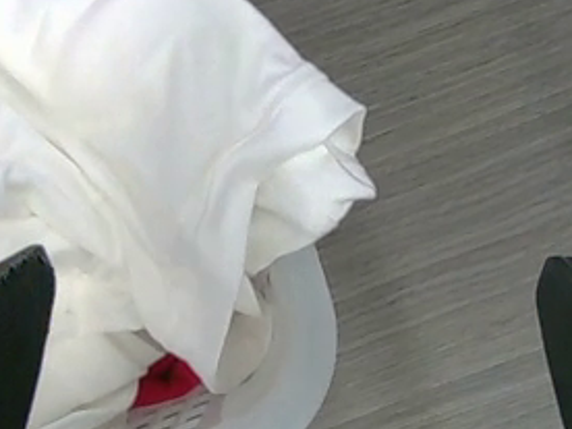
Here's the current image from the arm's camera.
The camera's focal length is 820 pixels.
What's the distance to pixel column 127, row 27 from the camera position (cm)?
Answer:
I'd estimate 22.6 centimetres.
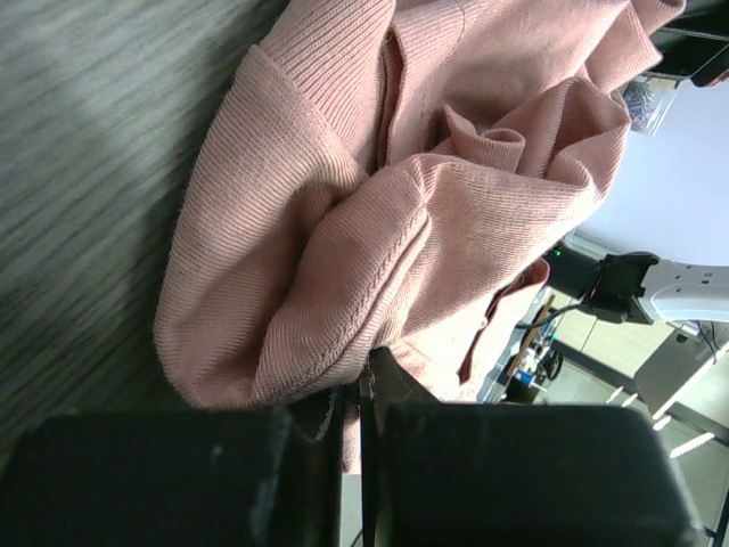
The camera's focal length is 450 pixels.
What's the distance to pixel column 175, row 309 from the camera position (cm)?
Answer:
I'd estimate 8.1 centimetres.
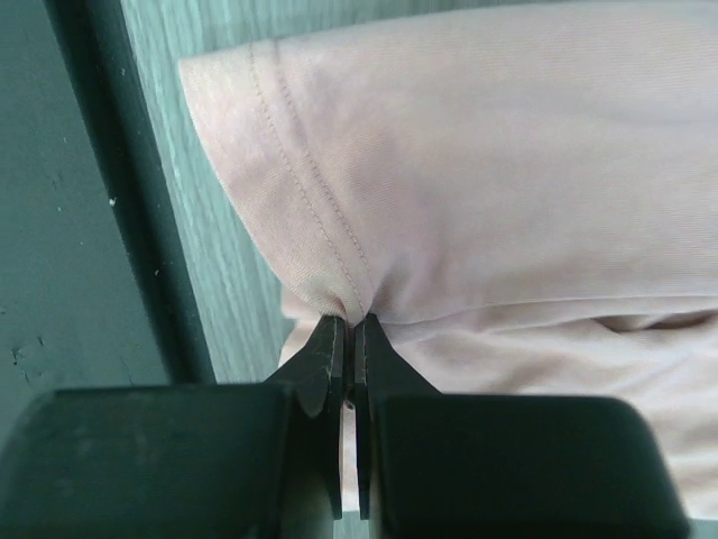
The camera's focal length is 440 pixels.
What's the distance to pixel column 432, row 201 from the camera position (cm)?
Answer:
I'd estimate 14.2 centimetres.
